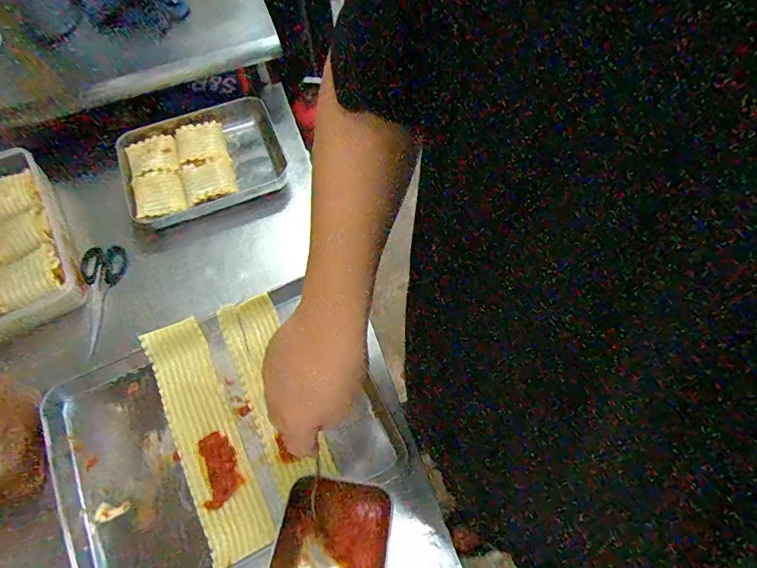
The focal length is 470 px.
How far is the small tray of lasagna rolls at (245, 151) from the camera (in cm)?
78.1
